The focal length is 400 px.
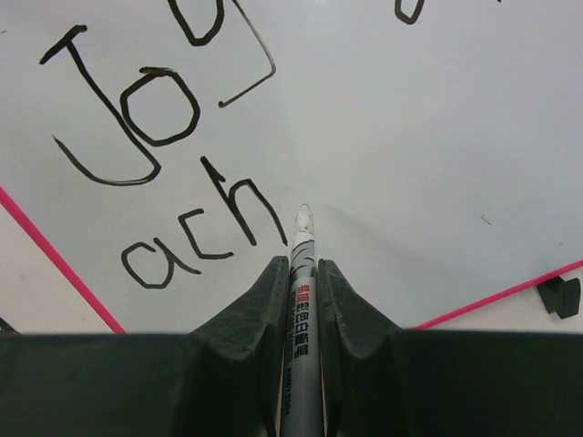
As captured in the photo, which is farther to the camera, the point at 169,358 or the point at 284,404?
the point at 284,404

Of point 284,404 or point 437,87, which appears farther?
point 437,87

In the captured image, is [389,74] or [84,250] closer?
[389,74]

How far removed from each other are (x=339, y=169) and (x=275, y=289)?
0.387 ft

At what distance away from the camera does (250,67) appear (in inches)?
7.15

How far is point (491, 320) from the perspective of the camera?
28.7 centimetres

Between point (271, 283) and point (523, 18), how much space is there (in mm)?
181

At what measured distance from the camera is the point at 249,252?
0.758 ft

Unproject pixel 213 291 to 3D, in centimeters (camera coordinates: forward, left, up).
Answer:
(24.2, 4.7, -4.4)

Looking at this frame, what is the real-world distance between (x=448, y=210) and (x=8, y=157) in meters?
0.23

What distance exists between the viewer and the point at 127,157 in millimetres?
195

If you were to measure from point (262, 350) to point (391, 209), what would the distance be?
0.18 metres

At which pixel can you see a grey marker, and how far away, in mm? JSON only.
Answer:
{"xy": [302, 238], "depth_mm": 158}

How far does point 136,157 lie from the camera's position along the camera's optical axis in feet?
0.64

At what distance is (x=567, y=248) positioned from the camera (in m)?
0.26

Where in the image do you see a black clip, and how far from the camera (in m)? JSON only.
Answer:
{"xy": [560, 296], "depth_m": 0.260}

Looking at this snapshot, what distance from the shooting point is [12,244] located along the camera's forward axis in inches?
14.33

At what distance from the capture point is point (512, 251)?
256 millimetres

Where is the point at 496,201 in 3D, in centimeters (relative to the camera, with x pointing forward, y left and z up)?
(23.5, -12.6, 1.0)
